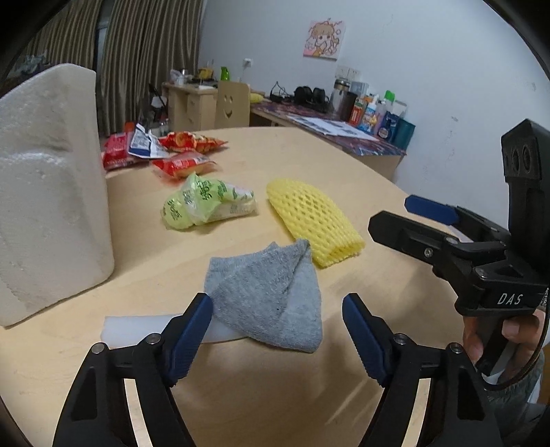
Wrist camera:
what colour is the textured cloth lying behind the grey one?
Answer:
yellow
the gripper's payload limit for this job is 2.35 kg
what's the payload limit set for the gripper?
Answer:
the payload limit is 2.35 kg.
How far does the green snack bag at (206, 203) lie from the point of view of this shot?
Answer:
About 17 centimetres
From where this photo was taken, how far away is the white foam strip at (138, 328)?
Answer:
About 11 centimetres
Give the depth of the grey cloth at (272, 296) relative to the camera.
Answer:
About 11 centimetres
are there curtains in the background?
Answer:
yes, there are curtains hanging at the back on the left.
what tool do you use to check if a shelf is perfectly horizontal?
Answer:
a spirit level
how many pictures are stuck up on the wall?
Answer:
just one
